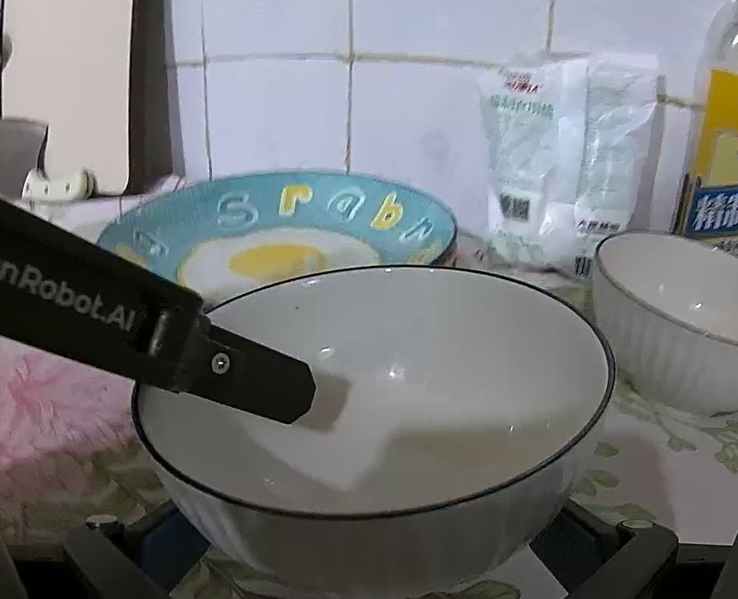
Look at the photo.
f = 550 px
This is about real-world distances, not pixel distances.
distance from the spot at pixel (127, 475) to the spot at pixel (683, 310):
29 centimetres
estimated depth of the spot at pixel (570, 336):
14 centimetres
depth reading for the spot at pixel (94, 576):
7 centimetres
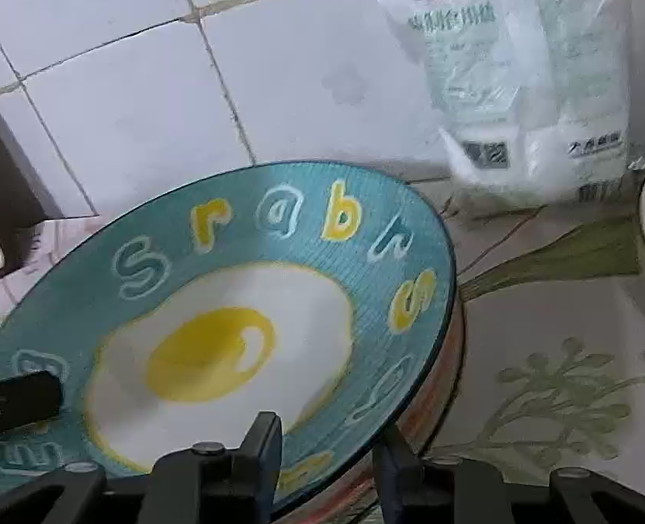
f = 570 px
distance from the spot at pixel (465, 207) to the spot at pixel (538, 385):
12 centimetres
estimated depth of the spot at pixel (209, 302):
24 centimetres
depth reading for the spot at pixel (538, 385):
22 centimetres
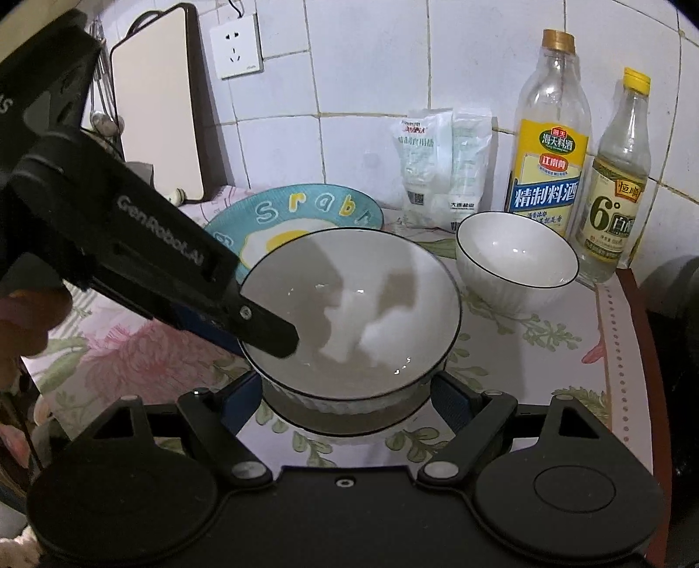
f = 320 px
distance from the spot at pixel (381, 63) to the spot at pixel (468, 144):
14 centimetres
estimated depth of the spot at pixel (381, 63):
31 centimetres
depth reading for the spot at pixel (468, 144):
31 centimetres
